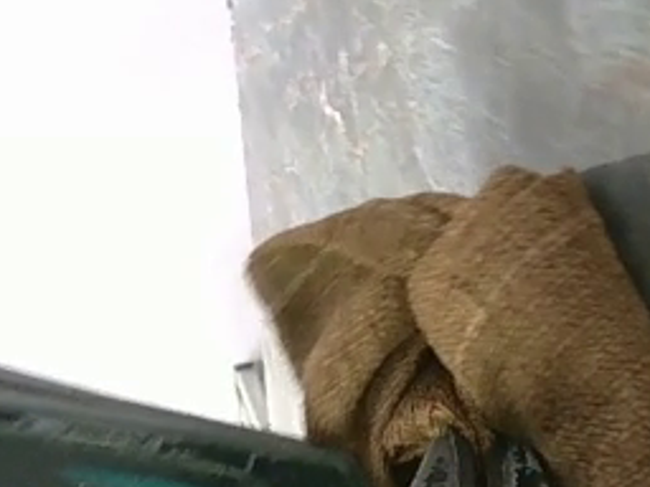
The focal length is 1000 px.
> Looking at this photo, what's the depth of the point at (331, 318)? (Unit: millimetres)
Estimated at 158 millimetres.
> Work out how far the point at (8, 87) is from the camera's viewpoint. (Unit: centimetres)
Approximately 46.9 centimetres.
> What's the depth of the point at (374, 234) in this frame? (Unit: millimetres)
The camera is 153 millimetres from the point at (374, 234).
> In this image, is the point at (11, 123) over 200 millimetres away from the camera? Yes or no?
Yes.
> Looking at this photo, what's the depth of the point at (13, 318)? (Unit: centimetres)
The depth is 53.1 centimetres.
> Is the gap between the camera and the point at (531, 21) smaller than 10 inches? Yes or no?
Yes.
